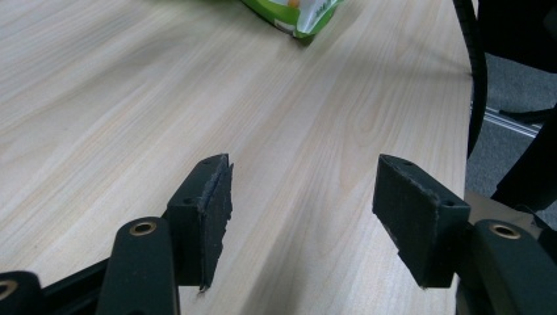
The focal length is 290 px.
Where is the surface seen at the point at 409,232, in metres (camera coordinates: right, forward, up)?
(0.037, 0.081, -0.022)

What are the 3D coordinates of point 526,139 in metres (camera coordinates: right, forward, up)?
(0.964, 1.102, 0.070)

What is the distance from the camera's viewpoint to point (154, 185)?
16.2 centimetres

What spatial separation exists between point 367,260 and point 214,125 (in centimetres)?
12.4

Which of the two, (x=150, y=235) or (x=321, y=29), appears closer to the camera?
(x=150, y=235)

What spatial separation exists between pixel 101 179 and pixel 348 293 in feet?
0.482

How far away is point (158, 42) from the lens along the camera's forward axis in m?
0.236

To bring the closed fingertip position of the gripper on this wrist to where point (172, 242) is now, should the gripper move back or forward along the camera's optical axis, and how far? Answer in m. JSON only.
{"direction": "back", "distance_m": 0.042}

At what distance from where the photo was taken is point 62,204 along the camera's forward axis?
5.93 inches

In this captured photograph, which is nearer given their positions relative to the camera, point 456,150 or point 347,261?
point 347,261

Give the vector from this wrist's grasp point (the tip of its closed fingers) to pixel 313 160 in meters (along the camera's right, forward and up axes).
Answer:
(0.012, 0.069, 0.006)

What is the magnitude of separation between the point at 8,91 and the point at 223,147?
6.02 inches

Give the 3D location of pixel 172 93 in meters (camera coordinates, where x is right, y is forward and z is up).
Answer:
(-0.076, 0.204, 0.046)

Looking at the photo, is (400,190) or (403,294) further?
(403,294)

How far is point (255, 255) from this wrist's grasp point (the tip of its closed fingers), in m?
0.057

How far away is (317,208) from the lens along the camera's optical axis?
0.163 metres

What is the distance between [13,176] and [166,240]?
153 millimetres

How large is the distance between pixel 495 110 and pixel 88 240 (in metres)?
1.456

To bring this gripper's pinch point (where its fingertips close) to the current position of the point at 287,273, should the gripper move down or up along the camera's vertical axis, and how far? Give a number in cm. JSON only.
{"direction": "down", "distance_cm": 5.0}

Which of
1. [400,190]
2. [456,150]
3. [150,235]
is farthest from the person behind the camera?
[456,150]

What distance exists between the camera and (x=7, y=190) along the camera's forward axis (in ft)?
0.498

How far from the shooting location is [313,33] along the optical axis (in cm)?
25.2

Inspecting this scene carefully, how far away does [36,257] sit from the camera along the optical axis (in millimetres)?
134

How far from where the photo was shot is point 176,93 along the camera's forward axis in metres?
0.205

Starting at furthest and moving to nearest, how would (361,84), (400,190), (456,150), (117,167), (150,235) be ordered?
1. (361,84)
2. (456,150)
3. (117,167)
4. (400,190)
5. (150,235)

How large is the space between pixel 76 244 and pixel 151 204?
0.126ft

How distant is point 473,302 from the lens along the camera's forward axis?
2.49 inches
